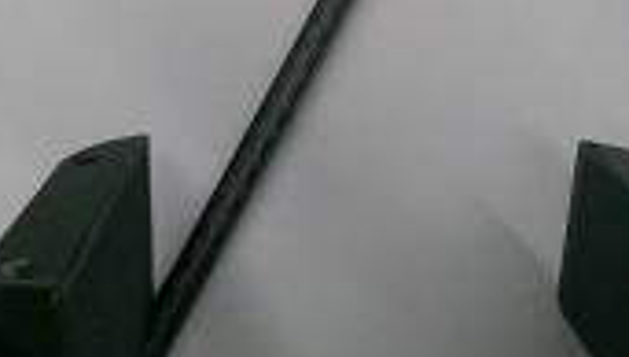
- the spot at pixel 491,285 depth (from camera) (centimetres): 11.3
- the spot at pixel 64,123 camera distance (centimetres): 11.9
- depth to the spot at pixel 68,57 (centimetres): 12.3
